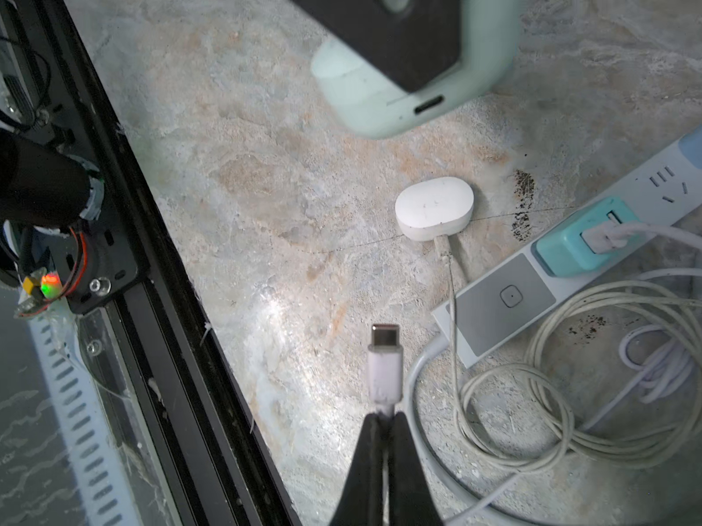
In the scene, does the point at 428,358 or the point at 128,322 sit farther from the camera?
the point at 128,322

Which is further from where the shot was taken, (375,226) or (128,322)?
(128,322)

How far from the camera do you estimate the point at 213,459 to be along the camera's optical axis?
0.829ft

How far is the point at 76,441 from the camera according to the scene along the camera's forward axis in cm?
27.8

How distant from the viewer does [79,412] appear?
0.28 m

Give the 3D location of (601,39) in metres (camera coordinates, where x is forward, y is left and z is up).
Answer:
(0.237, -0.220, 0.184)

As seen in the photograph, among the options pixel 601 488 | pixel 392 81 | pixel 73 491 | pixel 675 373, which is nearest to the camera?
pixel 392 81

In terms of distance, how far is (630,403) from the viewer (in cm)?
19.7

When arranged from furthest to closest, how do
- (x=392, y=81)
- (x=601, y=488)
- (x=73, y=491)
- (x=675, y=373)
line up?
(x=73, y=491)
(x=601, y=488)
(x=675, y=373)
(x=392, y=81)

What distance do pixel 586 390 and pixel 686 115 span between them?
0.23m

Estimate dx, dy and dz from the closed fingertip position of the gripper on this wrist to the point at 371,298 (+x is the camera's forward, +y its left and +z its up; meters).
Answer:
(0.150, -0.008, 0.022)

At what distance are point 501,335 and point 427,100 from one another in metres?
0.17

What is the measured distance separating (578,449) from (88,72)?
0.57 m

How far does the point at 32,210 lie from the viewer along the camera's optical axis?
258 mm

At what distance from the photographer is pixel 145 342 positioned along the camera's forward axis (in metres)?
0.28

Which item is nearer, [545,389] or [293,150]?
[545,389]

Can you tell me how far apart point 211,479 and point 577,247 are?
0.30m

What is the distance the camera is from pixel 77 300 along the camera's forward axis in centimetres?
28.7

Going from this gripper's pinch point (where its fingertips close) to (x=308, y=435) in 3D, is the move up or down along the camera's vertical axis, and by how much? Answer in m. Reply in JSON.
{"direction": "down", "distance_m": 0.077}

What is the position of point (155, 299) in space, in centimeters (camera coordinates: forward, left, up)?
(28.4, 17.4, -3.0)

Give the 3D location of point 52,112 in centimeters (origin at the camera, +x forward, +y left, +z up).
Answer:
(33.3, 30.2, 14.4)

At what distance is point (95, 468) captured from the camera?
270mm

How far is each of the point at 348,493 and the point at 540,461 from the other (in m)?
0.21

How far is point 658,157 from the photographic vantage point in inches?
7.39

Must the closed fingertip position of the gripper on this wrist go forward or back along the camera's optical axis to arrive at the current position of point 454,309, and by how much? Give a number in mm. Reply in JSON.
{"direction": "forward", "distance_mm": 107}

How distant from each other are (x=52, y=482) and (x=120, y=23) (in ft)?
1.37

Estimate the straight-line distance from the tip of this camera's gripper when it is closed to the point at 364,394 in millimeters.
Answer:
149
